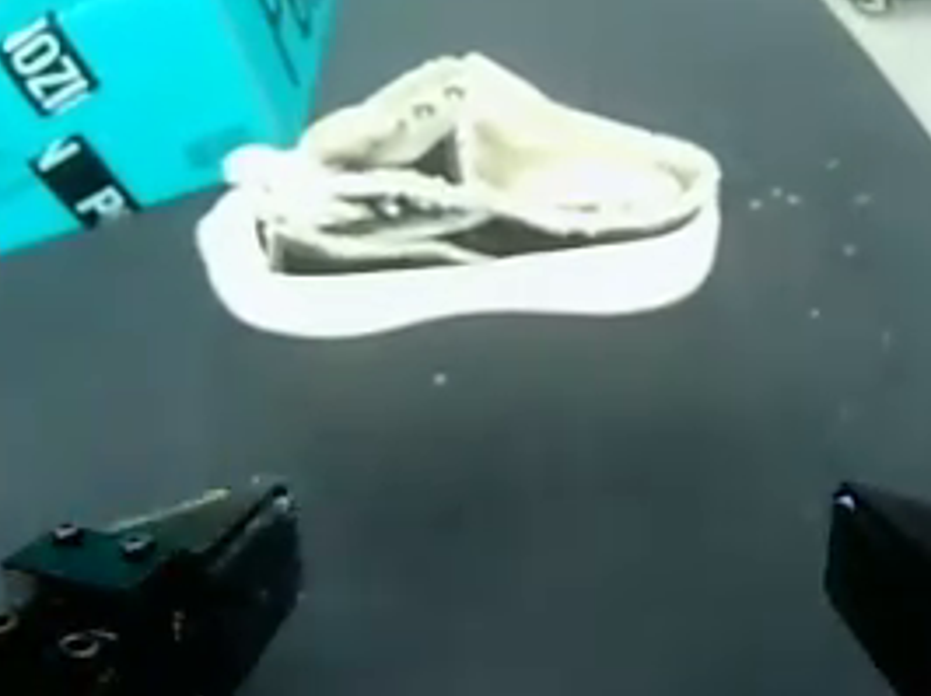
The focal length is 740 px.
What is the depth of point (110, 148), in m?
0.42
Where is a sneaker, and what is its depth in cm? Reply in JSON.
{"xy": [456, 194], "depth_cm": 28.1}
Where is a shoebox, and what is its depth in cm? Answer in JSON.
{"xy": [155, 43], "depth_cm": 38.4}
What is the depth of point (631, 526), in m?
0.27
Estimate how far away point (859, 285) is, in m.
0.33
